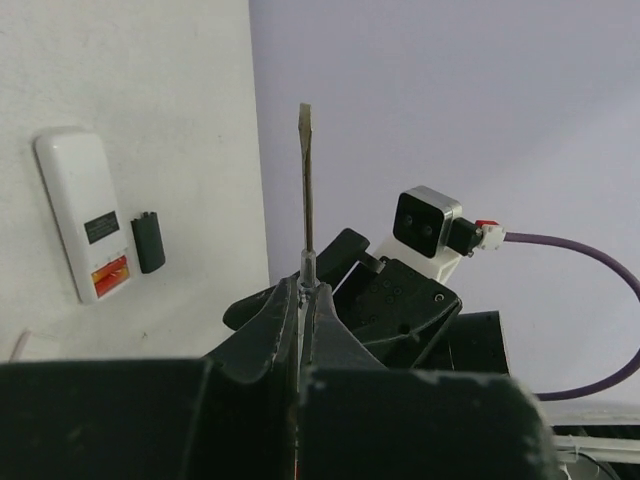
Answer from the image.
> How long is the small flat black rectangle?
6 cm.
